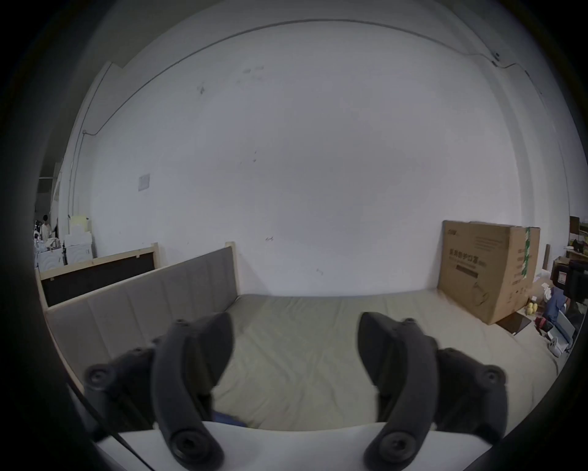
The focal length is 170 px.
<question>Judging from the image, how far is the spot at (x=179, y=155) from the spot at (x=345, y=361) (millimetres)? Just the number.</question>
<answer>1807</answer>
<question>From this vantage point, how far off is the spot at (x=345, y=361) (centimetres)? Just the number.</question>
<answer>51.7</answer>
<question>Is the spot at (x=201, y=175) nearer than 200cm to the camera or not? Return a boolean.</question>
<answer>true</answer>
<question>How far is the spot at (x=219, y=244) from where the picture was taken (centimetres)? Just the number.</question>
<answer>121.5</answer>
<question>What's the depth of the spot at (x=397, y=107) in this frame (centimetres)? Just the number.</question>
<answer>89.9</answer>
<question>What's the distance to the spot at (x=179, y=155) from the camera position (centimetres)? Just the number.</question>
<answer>120.3</answer>
